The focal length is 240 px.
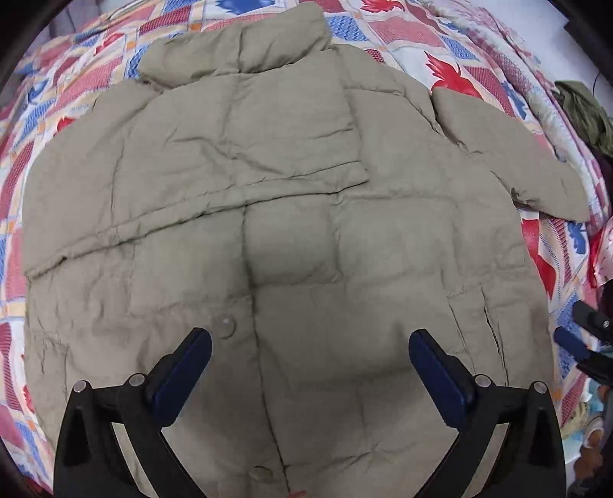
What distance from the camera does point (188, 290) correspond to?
0.437 feet

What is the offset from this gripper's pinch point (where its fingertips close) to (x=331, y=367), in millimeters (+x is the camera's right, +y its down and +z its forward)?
(14, 29, 2)

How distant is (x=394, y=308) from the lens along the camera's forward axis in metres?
0.155

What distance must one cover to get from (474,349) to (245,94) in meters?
0.312

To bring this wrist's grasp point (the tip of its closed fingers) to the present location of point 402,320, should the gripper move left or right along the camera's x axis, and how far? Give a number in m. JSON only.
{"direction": "right", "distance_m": 0.066}

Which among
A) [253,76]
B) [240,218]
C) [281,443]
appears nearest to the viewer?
[281,443]

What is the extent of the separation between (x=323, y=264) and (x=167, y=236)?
0.106 meters

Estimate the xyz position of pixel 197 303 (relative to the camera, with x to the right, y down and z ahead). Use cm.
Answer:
(-6.8, 2.6, 13.3)

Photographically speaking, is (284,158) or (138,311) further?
(284,158)

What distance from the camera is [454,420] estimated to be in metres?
0.057

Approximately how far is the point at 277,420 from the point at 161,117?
0.265m

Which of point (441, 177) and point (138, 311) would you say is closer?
point (138, 311)

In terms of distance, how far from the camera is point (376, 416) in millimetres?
127

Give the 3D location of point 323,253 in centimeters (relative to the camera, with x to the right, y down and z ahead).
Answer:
(1.0, -0.6, 15.5)

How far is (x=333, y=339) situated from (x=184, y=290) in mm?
97

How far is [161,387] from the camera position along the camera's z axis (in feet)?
0.200

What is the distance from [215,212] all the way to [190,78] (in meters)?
0.161

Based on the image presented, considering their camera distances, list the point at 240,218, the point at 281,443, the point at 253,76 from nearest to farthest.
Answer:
the point at 281,443, the point at 240,218, the point at 253,76

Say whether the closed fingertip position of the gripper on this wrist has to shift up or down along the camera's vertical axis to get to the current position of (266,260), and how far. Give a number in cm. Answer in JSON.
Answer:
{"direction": "up", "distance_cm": 3.6}

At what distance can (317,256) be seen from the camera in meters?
0.154

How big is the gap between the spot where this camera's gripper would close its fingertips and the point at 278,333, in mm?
19

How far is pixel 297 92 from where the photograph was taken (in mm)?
187

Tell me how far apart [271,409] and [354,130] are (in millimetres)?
226

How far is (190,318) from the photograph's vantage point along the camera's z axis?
129mm

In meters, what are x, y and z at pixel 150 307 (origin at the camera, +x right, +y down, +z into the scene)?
(-0.099, 0.028, 0.122)

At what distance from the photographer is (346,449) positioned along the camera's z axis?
116mm

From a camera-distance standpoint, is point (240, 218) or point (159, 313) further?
point (240, 218)
